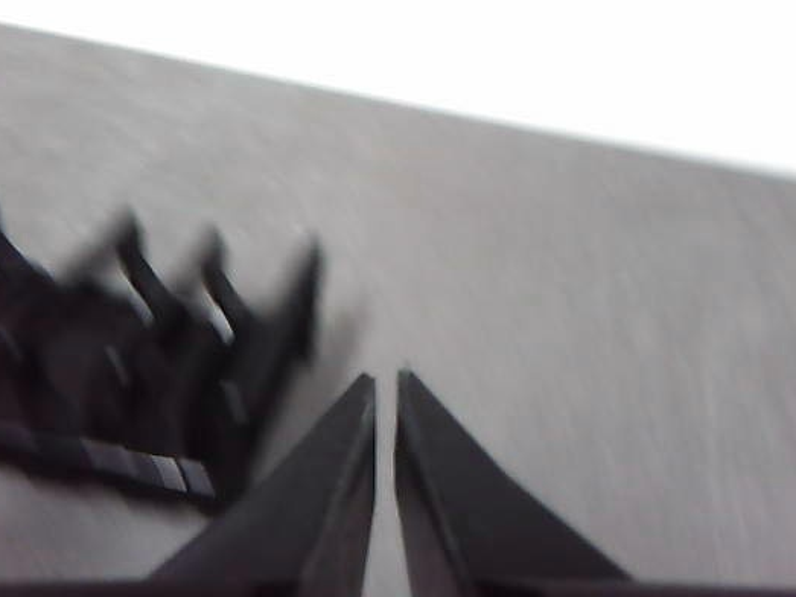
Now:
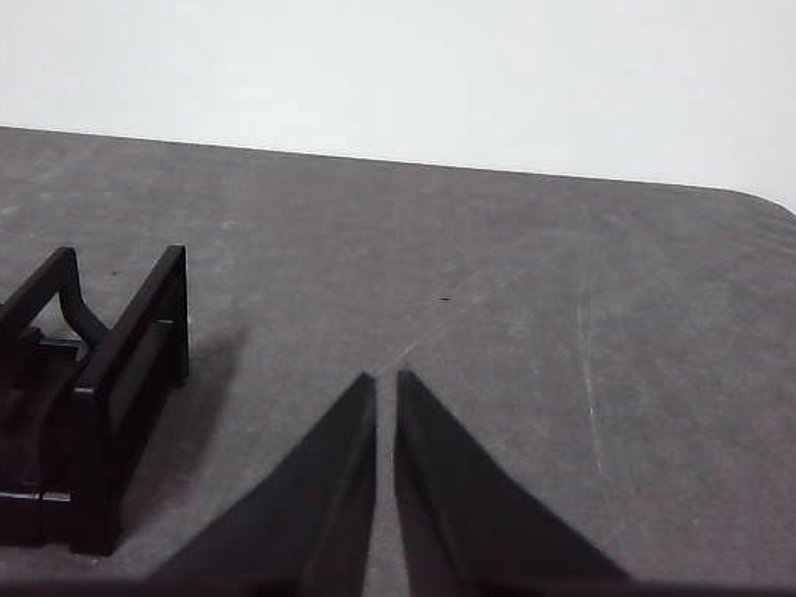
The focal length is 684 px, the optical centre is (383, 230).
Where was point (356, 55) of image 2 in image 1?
[499, 12]
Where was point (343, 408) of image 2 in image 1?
on the gripper
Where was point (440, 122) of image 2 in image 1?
[579, 89]
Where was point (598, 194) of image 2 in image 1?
[744, 181]
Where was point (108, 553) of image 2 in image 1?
hidden
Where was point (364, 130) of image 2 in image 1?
[497, 90]
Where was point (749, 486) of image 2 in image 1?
out of view
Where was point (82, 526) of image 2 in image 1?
[217, 492]
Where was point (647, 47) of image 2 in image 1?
out of view
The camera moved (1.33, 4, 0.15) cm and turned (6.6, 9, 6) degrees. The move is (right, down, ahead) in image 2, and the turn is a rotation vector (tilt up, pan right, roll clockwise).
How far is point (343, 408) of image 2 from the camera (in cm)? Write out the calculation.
Match in image 1: it moves with the camera, so can't triangulate
Depth ≈ 10.5 cm
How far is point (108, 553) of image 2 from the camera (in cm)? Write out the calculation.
Match in image 1: hidden, so can't triangulate
Depth ≈ 26.7 cm
